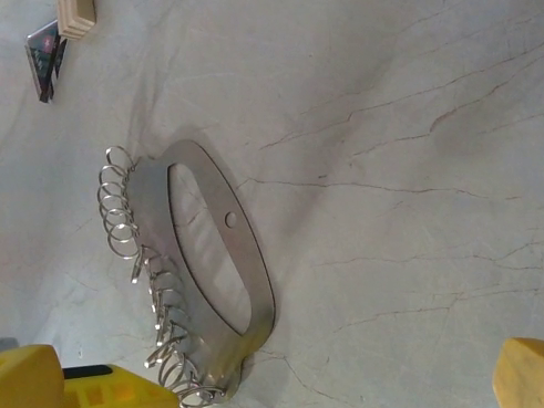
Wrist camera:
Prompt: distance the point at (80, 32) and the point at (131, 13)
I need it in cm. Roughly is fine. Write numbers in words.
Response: Six centimetres

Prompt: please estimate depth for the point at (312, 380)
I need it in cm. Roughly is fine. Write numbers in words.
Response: Nineteen centimetres

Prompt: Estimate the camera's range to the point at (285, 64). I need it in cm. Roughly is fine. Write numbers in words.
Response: Twenty centimetres

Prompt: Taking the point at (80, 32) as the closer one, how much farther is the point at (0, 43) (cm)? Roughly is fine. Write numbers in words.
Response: Eleven centimetres

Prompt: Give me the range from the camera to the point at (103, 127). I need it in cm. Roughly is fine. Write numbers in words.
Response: Thirty centimetres

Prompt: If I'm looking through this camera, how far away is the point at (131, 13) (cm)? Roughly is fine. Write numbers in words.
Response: Twenty-eight centimetres

